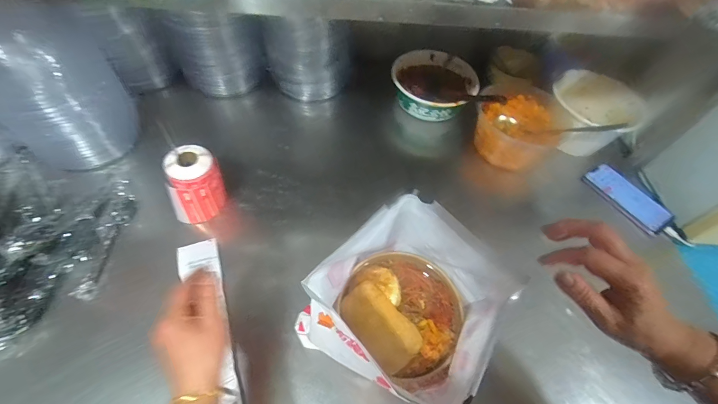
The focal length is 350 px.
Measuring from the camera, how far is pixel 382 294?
44.4cm

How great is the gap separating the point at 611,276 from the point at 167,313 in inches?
15.41

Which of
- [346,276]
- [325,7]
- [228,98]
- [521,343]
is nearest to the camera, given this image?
[346,276]

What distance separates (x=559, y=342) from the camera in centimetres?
49.6

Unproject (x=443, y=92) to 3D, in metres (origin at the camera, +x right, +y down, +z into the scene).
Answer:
(0.177, -0.231, 0.732)

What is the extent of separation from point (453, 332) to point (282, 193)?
0.357 meters

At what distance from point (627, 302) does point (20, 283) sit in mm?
699

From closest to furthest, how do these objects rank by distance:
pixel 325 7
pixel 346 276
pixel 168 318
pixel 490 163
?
pixel 168 318 → pixel 346 276 → pixel 325 7 → pixel 490 163

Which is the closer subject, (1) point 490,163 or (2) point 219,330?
(2) point 219,330

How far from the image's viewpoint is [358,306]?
17.02 inches

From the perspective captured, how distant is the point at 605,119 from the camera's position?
0.736 m

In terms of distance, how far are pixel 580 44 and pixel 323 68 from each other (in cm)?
54.5

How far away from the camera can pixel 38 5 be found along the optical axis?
47.0 cm

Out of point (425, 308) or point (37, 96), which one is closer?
point (425, 308)

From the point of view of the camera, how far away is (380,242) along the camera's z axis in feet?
1.436

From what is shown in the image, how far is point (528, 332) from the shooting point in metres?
0.507

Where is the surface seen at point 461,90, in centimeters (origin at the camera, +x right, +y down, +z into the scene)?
(21.1, -22.9, 71.3)

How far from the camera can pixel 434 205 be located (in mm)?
398

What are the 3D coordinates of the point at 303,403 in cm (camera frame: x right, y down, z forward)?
(-6.9, 25.3, 43.7)

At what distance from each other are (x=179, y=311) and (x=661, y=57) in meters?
0.828

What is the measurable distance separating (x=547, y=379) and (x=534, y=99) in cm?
50.8

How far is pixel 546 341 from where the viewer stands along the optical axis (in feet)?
1.640

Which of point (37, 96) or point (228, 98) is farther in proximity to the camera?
point (228, 98)
